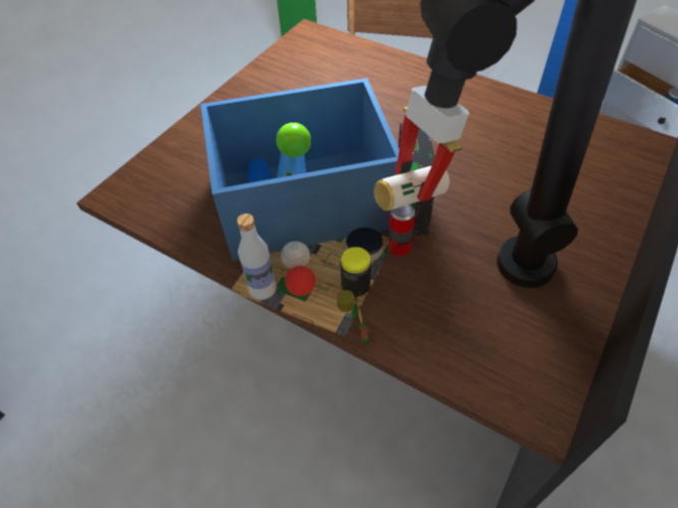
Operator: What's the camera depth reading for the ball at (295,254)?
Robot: ~1.20 m
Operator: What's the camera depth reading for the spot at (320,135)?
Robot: ~1.41 m
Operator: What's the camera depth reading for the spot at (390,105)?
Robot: ~1.61 m
